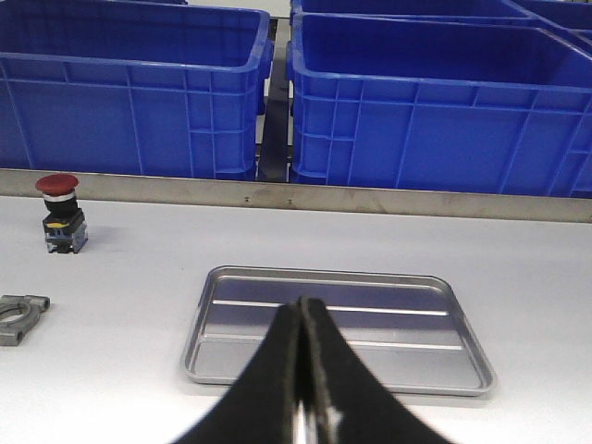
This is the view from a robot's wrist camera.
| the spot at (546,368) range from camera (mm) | 355 |
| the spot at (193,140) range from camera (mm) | 524 |
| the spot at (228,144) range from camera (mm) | 527 |
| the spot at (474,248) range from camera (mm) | 511 |
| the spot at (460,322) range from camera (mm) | 390 |
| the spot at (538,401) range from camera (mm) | 326 |
